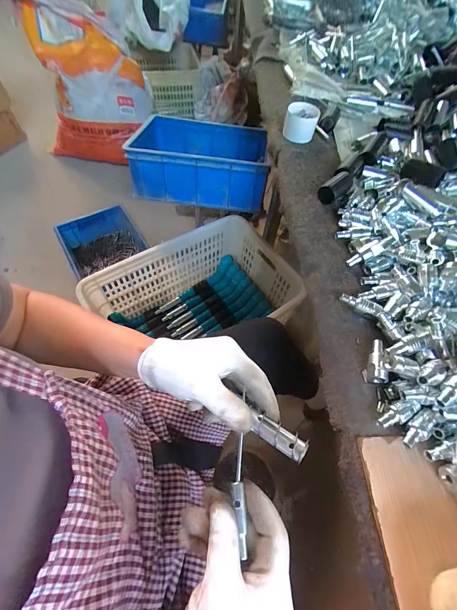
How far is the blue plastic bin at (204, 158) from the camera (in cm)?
83.4
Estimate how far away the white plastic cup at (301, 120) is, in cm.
57.2
